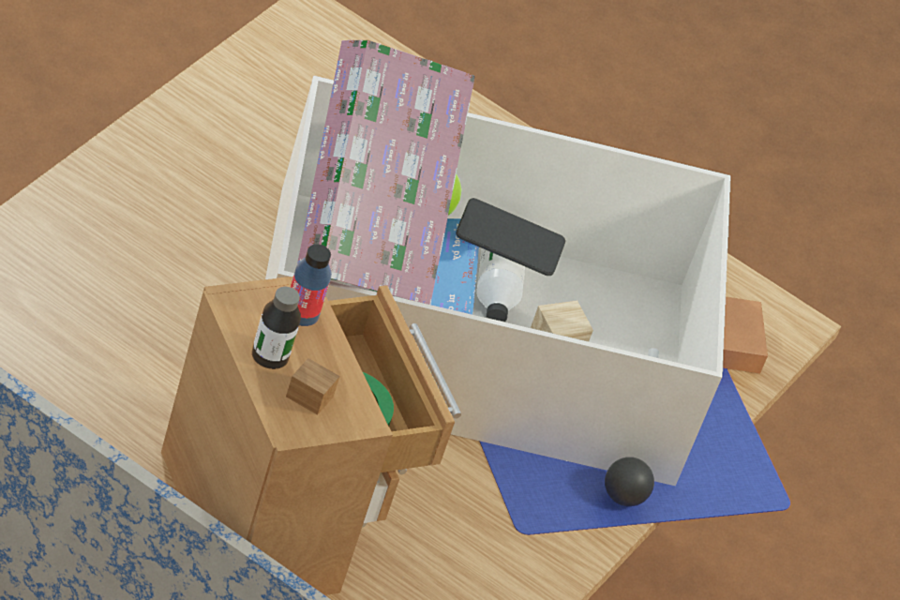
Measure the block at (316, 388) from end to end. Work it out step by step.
Physical size ≈ 5.7 cm
Edge pixels: (292, 375), (332, 397)
Apparent size = sqrt((332 - 292)^2 + (397 - 375)^2) = 46 px
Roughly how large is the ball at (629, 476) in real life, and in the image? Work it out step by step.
Physical size ≈ 6.5 cm
Edge pixels: (629, 457), (629, 505)
Apparent size = 505 - 457 = 48 px
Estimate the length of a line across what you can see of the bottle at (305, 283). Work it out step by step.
Physical size ≈ 4.3 cm
Edge pixels: (293, 280), (326, 289)
Apparent size = sqrt((326 - 293)^2 + (289 - 280)^2) = 34 px
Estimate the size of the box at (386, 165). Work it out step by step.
Physical size ≈ 31.6 cm
Edge pixels: (362, 289), (409, 54)
Apparent size = sqrt((409 - 362)^2 + (289 - 54)^2) = 240 px
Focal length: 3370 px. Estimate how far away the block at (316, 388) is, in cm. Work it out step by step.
Distance = focal length * physical size / apparent size = 3370 * 5.7 / 46 = 417.6 cm
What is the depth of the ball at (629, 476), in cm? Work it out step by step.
Distance = focal length * physical size / apparent size = 3370 * 6.5 / 48 = 456.4 cm
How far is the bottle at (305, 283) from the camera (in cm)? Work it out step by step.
Distance = focal length * physical size / apparent size = 3370 * 4.3 / 34 = 426.2 cm
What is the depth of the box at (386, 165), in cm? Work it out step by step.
Distance = focal length * physical size / apparent size = 3370 * 31.6 / 240 = 443.7 cm
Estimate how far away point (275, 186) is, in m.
4.814
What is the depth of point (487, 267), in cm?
471.4
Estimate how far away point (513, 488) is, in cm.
450.7
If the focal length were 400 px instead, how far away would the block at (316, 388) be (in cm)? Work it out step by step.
Distance = focal length * physical size / apparent size = 400 * 5.7 / 46 = 49.6 cm
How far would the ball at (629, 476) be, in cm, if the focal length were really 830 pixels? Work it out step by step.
Distance = focal length * physical size / apparent size = 830 * 6.5 / 48 = 112.4 cm
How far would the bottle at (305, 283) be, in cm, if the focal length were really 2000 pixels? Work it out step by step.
Distance = focal length * physical size / apparent size = 2000 * 4.3 / 34 = 252.9 cm
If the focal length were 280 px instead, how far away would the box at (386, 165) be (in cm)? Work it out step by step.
Distance = focal length * physical size / apparent size = 280 * 31.6 / 240 = 36.9 cm
